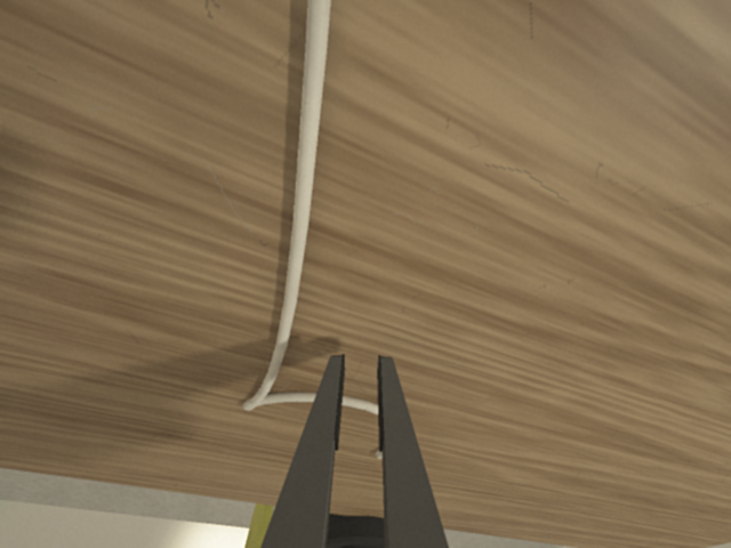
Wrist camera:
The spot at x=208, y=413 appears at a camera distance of 0.174 metres.
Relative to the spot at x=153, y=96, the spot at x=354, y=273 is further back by 0.034 metres.
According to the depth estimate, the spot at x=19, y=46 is 0.071 metres from the camera.
